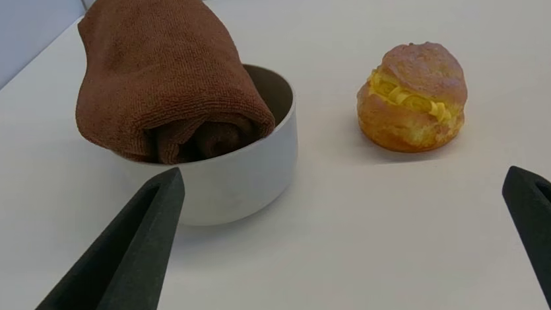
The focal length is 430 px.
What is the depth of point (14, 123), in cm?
36.9
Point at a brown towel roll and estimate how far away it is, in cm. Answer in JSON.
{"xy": [171, 107], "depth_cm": 19.8}
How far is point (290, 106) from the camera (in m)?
0.254
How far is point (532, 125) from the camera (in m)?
0.298
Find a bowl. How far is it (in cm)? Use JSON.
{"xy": [235, 182], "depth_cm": 22.2}
